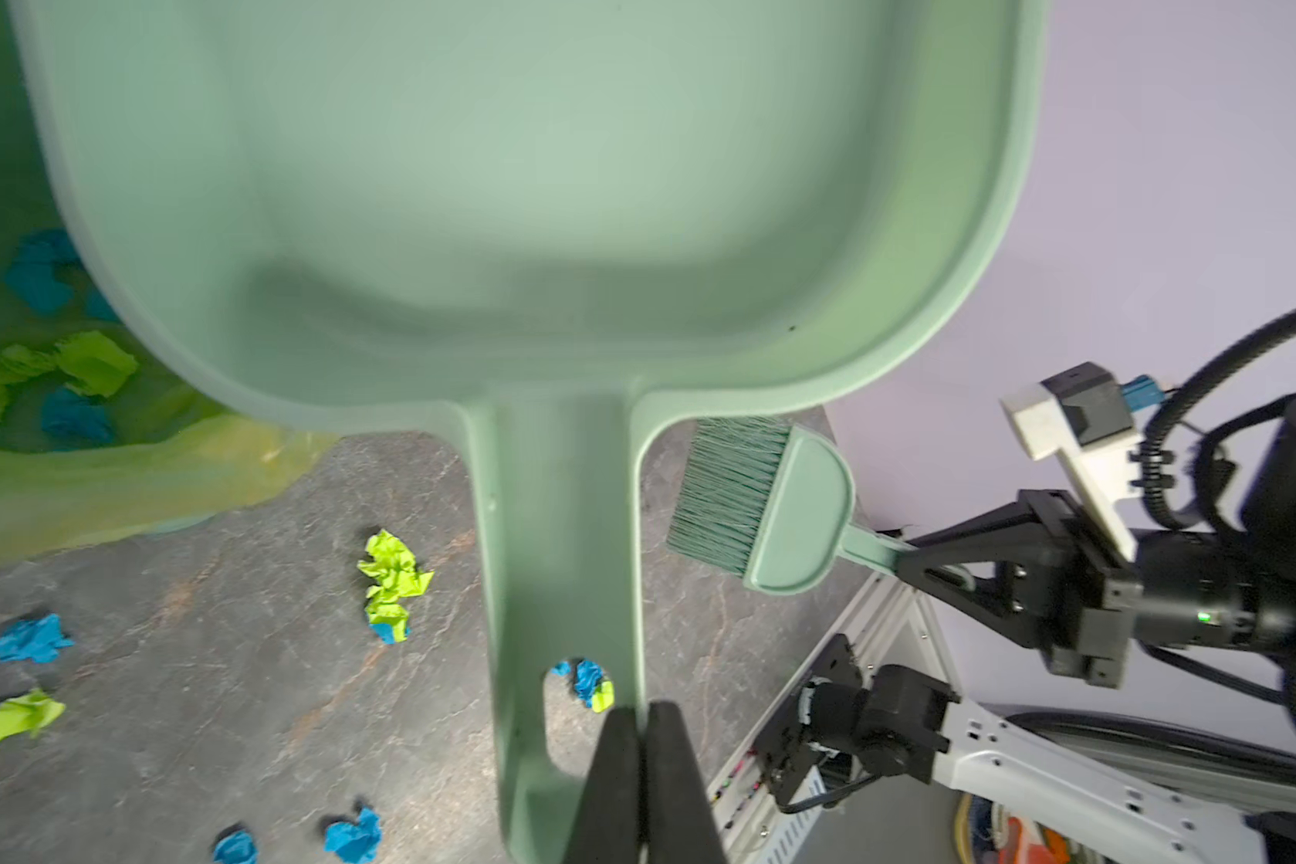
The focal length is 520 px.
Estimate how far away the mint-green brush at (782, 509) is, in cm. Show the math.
True size ≈ 14.5 cm
Edges: (685, 472), (898, 553)
Apparent size = √((898 − 685)² + (553 − 472)²) = 228 px
Depth = focal length × true size ÷ apparent size = 520 × 14.5 ÷ 228 = 33.1 cm
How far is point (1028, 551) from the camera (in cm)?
28.8
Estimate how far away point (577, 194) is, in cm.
9.4
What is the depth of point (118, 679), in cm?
27.7
